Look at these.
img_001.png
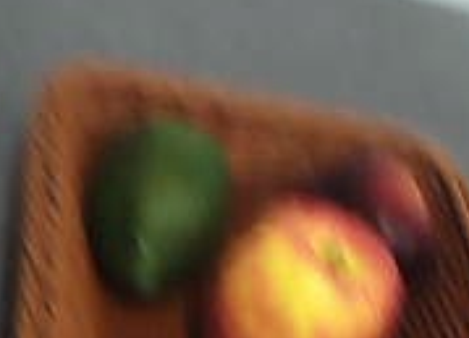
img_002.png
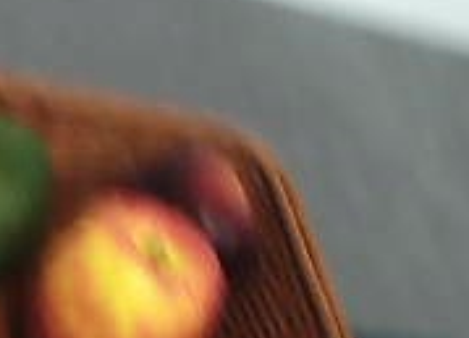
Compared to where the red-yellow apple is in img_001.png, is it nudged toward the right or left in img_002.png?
left

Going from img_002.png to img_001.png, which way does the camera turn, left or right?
left

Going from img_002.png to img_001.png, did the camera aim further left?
yes

